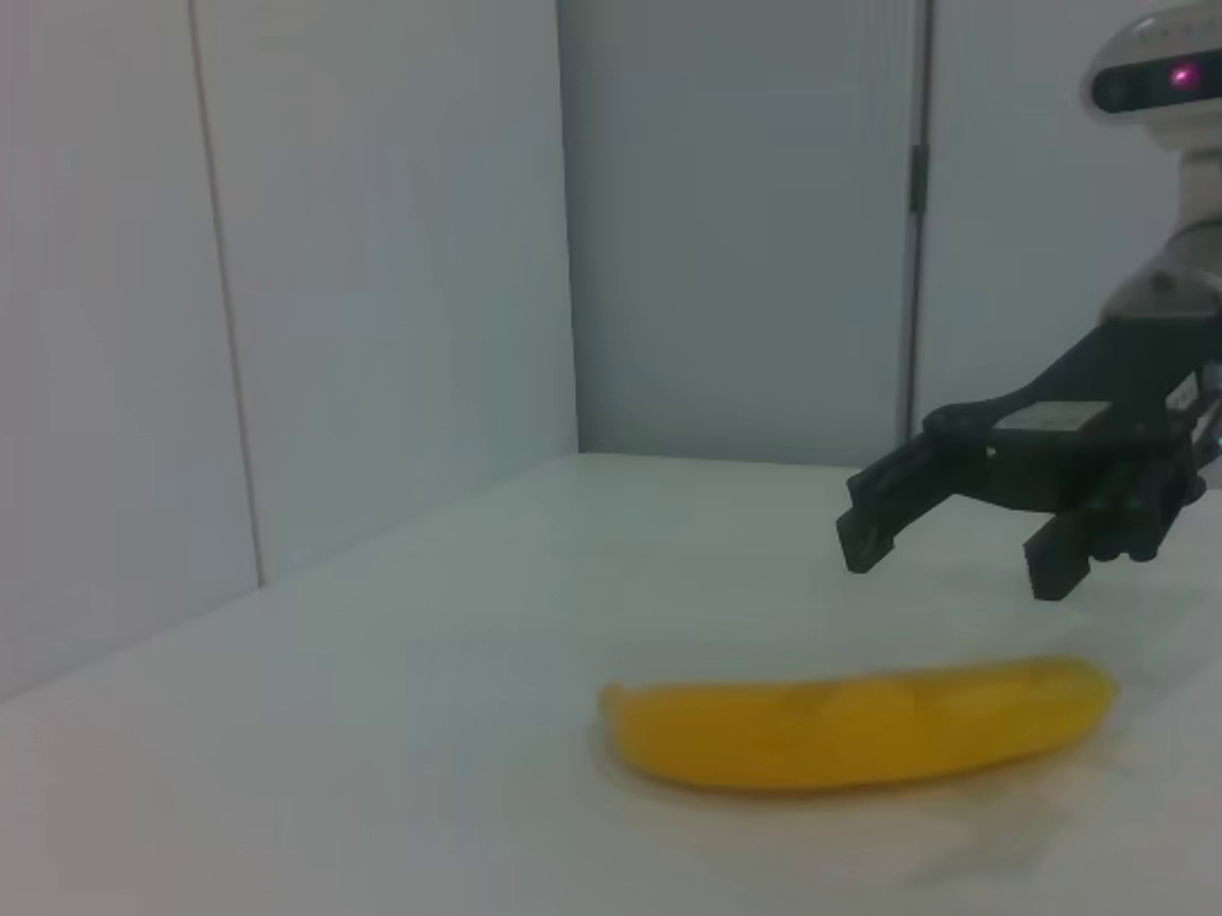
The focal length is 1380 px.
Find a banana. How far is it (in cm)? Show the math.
Pixel: (858, 722)
Edge pixels: (608, 744), (1106, 714)
Apparent size = √((1106 − 608)² + (744 − 714)²) = 499 px
Real size ≈ 17.5 cm
Distance = focal length × real size / apparent size = 1380 × 17.5 / 499 = 48.4 cm
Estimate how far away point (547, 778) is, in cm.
48.7
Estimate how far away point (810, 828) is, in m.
0.443
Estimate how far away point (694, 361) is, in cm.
98.3
